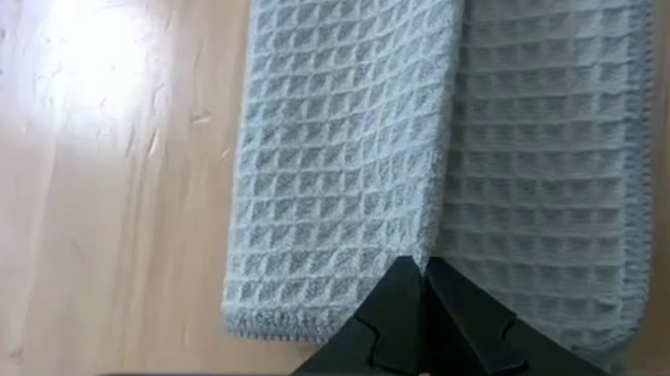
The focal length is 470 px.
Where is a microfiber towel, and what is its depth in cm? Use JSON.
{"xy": [395, 154], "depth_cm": 12.7}
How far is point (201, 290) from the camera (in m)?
0.17
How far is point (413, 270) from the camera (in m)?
0.10
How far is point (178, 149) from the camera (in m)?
0.18
